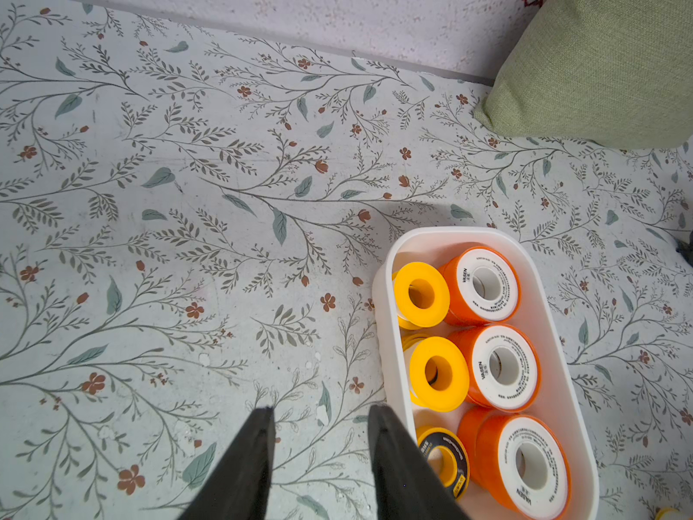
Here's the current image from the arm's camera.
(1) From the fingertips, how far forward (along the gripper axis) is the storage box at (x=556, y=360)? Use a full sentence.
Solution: Ignoring sideways offset, the storage box at (x=556, y=360) is ahead of the fingertips along the gripper's pointing direction by 0.137 m.
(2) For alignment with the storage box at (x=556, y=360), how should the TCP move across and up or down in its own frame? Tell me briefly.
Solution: You'd move 0.210 m to the right and 0.112 m down.
